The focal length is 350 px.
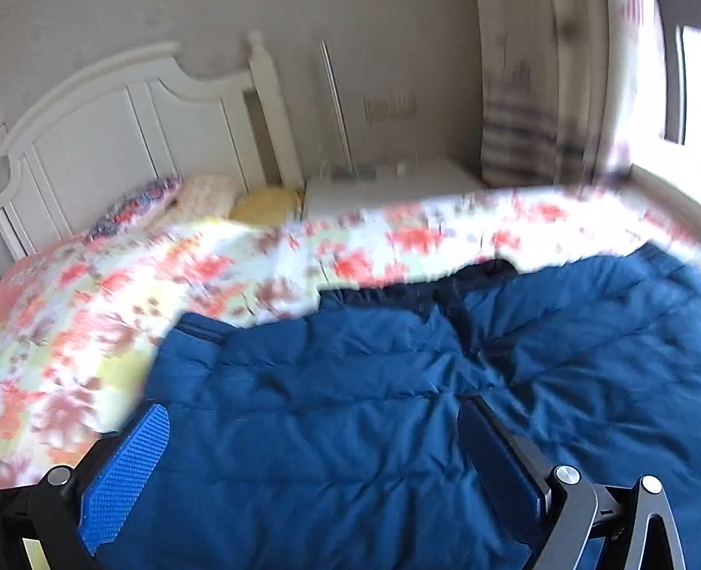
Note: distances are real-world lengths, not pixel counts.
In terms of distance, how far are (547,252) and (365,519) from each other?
360 millimetres

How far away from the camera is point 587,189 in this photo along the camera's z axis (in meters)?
0.504

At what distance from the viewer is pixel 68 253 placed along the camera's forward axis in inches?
18.22

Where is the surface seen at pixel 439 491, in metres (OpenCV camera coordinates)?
(0.054, 0.115, 0.166)

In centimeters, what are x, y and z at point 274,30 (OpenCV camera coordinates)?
(-21.8, -84.6, 89.3)

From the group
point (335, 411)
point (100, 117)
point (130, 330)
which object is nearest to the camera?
point (335, 411)

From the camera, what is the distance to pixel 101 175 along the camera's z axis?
3.589ft

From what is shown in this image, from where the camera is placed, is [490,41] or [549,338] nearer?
[549,338]

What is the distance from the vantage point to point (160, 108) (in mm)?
992

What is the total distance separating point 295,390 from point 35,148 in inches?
66.12

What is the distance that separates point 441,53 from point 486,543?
4.131ft

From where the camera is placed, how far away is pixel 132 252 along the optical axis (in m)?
0.437

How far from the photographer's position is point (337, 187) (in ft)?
3.452

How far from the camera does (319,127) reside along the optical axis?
109.9cm

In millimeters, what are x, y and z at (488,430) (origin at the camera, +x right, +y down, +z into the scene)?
(41, 41, 89)

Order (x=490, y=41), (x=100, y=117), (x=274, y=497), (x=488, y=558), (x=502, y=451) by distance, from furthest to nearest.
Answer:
(x=100, y=117)
(x=490, y=41)
(x=274, y=497)
(x=488, y=558)
(x=502, y=451)

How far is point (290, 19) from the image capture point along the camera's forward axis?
0.878 meters

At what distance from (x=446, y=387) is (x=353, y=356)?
0.242ft

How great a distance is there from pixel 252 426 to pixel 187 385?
0.235ft

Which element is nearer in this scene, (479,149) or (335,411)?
(335,411)

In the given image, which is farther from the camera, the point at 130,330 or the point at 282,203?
the point at 282,203

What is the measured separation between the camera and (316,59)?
96.3cm

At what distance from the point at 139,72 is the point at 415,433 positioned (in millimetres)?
1368
